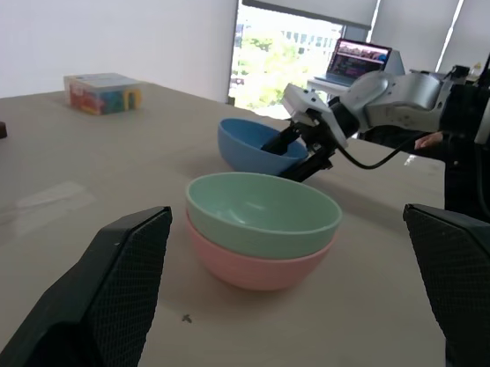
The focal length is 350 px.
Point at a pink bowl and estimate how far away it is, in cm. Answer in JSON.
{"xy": [246, 273], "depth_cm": 26.4}
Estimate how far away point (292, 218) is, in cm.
35.6
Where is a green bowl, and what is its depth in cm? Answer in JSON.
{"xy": [260, 216], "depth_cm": 36.8}
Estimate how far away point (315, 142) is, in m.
0.44
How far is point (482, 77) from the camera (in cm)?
38.1
